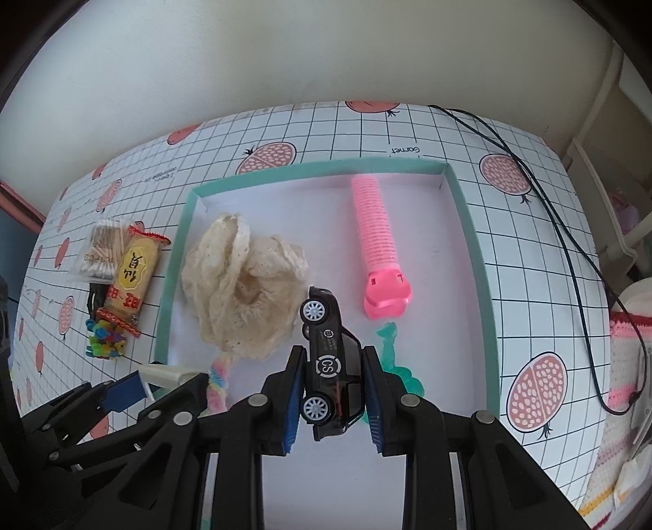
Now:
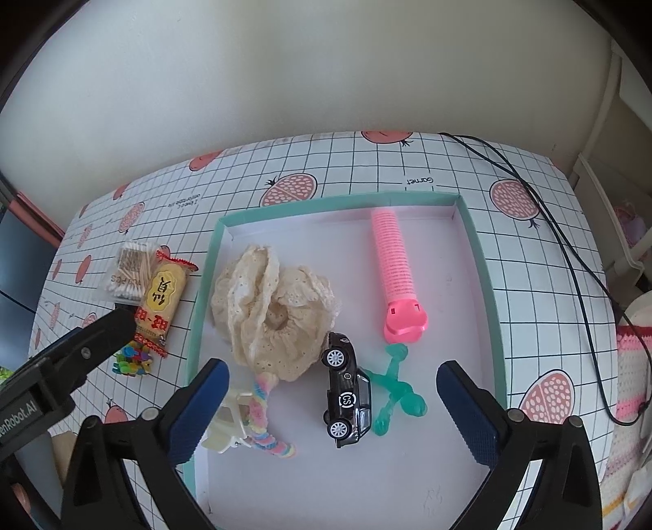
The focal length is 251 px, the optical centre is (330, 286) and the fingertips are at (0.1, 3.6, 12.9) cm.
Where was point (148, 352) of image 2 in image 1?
[121, 332]
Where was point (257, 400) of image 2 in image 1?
[215, 389]
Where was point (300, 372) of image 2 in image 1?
[272, 349]
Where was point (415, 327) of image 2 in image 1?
[398, 299]
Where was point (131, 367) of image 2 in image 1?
[104, 349]
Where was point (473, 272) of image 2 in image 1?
[462, 245]
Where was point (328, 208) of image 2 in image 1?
[306, 175]
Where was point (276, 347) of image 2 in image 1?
[247, 324]
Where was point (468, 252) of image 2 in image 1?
[457, 224]
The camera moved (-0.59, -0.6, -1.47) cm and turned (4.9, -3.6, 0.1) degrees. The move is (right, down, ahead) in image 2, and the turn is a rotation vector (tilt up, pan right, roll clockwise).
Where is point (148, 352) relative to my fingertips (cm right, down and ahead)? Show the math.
In image 1: (121, 332)
Lens distortion: too large to triangulate
Depth by eye ≈ 21.0 cm
Right of the camera ≈ -19.6 cm
Down from the camera ≈ 7.0 cm
Offset = (right, down, depth) - fingertips = (-19.6, 7.0, 21.0) - (0.1, 3.6, 12.9) = (-19.7, 3.4, 8.1) cm
Would the fingertips close on that exact spot? no
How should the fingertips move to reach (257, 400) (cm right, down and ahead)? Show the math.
In image 1: (215, 389)
Lens distortion: too large to triangulate
Depth by eye ≈ 13.0 cm
Right of the camera ≈ -4.3 cm
Down from the camera ≈ 6.6 cm
Offset = (right, down, depth) - fingertips = (-4.3, 6.6, 13.0) - (0.1, 3.6, 12.9) = (-4.4, 3.0, 0.1) cm
Would the fingertips close on that exact spot? no
